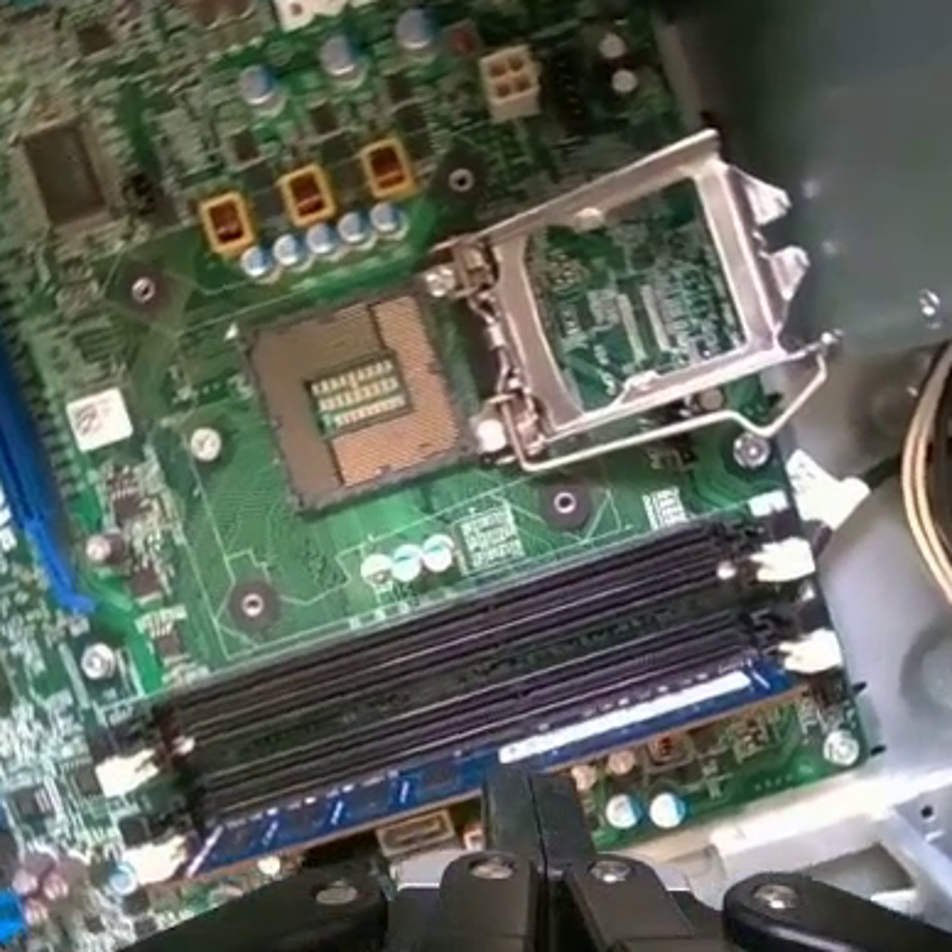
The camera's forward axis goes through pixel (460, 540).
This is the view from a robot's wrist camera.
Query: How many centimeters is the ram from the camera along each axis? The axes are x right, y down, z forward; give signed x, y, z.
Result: (-1.0, 5.4, 19.4)
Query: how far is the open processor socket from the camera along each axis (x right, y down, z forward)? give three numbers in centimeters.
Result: (-2.3, -3.3, 21.8)
